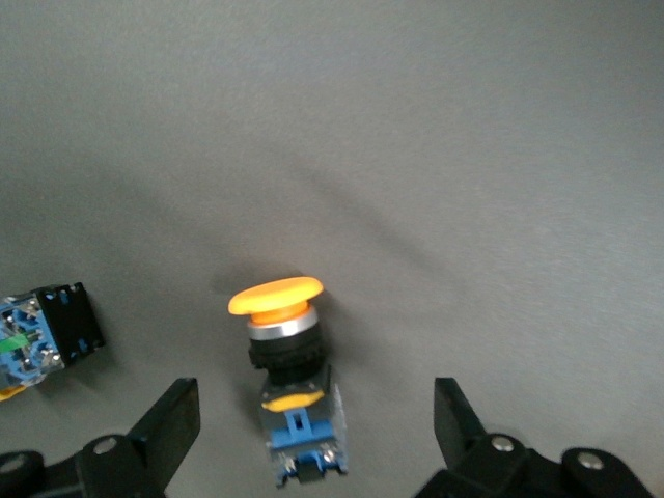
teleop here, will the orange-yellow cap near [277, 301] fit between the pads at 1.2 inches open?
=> Yes.
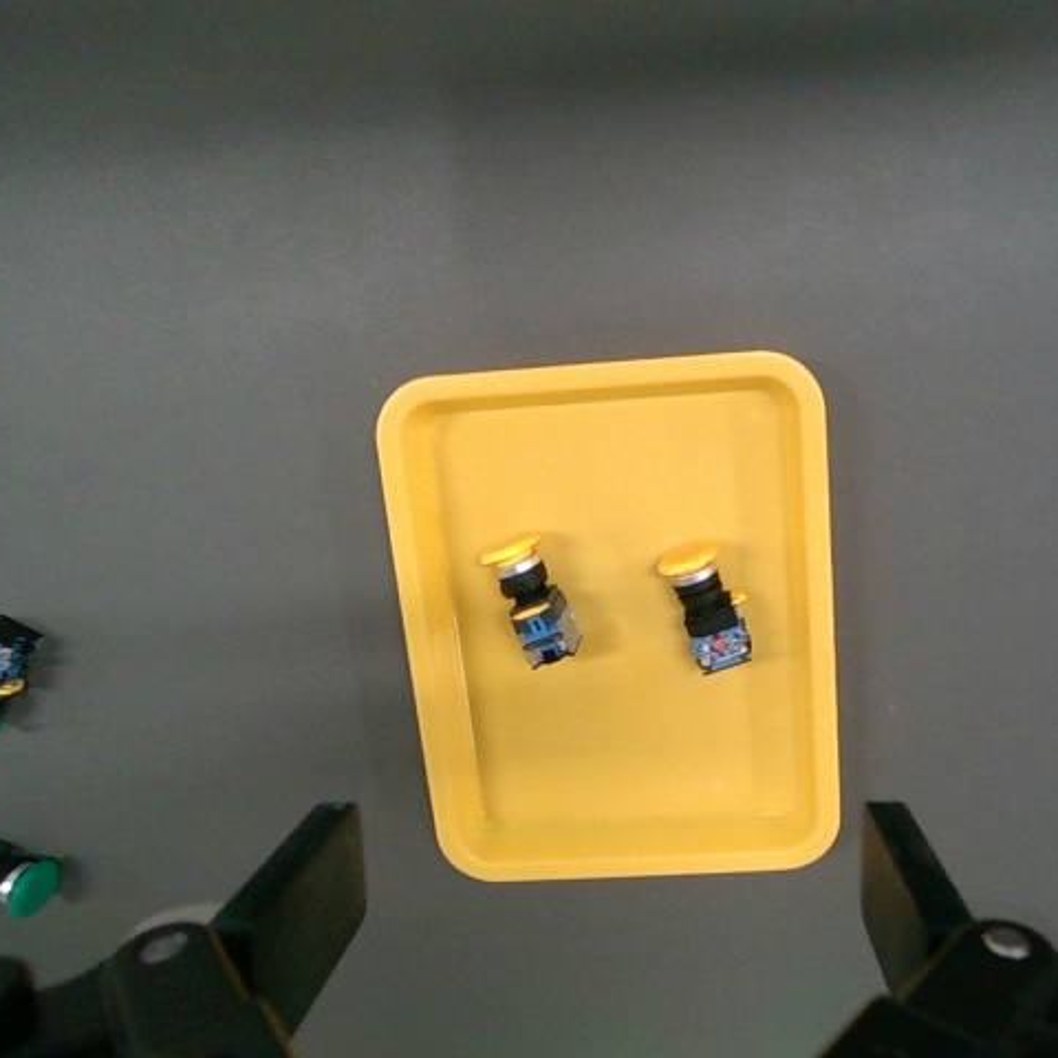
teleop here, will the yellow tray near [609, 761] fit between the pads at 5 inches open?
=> No.
